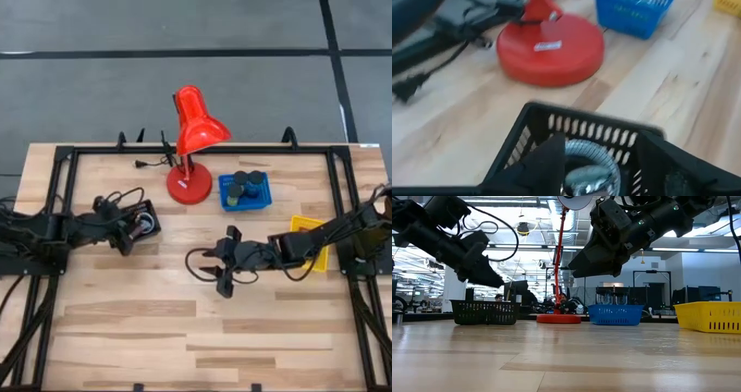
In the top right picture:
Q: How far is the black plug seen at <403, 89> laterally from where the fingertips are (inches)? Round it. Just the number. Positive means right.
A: -8
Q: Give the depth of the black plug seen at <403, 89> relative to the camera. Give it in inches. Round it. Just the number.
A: 9
